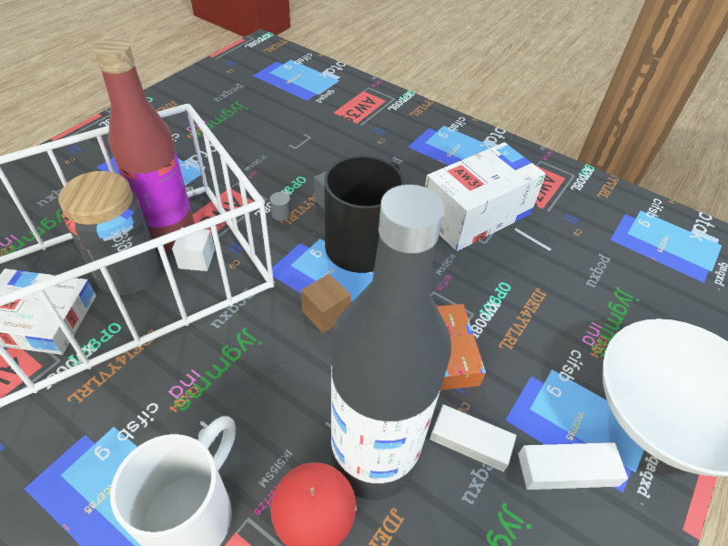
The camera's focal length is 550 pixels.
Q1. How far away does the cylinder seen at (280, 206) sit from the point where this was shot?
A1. 656 mm, roughly.

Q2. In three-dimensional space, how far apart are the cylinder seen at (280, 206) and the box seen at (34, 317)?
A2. Best guess: 282 mm.

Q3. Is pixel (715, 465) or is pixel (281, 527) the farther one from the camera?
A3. Pixel (715, 465) lies farther out.

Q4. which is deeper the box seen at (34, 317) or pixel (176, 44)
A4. Probably pixel (176, 44).

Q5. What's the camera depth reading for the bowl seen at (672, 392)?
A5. About 539 mm from the camera.

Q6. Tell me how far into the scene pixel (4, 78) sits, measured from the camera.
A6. It's roughly 2085 mm from the lens.

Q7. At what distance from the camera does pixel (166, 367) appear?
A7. 535 mm or so.

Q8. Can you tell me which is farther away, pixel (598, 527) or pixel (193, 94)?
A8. Pixel (193, 94), by depth.

